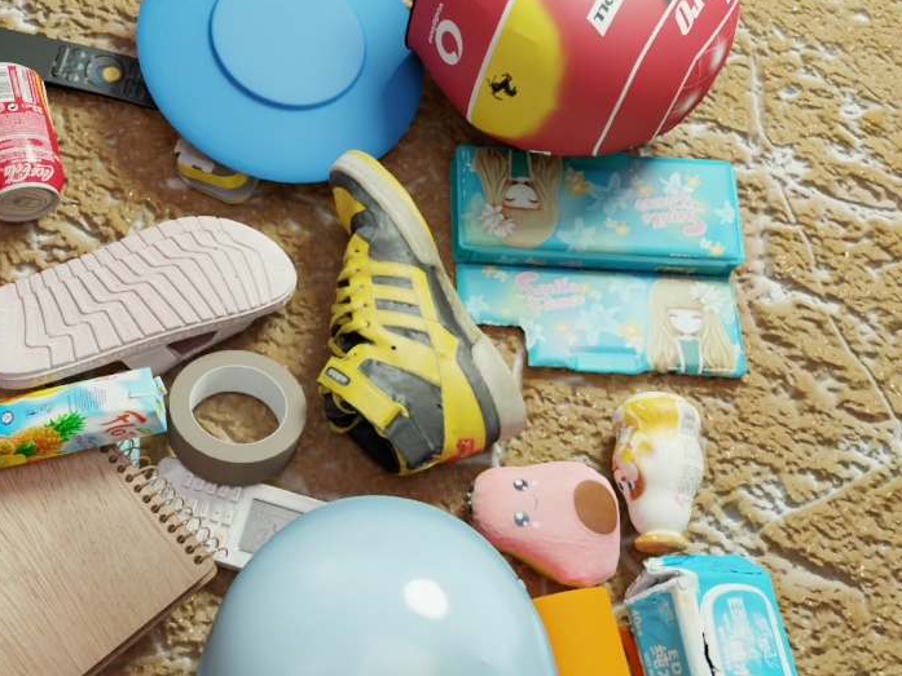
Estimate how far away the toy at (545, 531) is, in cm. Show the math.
Edge pixels: (469, 516), (620, 516)
Real span: about 10.4 cm
Span in pixels = 620 - 469 = 151 px
Focal length: about 1190 px
Depth = focal length * real span / span in pixels = 1190 * 10.4 / 151 = 82.0 cm
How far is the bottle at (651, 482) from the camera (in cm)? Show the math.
Edge pixels: (651, 391), (666, 552)
Real span: about 11.4 cm
Span in pixels = sqrt((666 - 651)^2 + (552 - 391)^2) = 162 px
Depth = focal length * real span / span in pixels = 1190 * 11.4 / 162 = 83.7 cm
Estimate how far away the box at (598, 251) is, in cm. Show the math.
Edge pixels: (452, 253), (744, 253)
Real span: about 22.5 cm
Span in pixels = 744 - 452 = 292 px
Depth = focal length * real span / span in pixels = 1190 * 22.5 / 292 = 91.7 cm
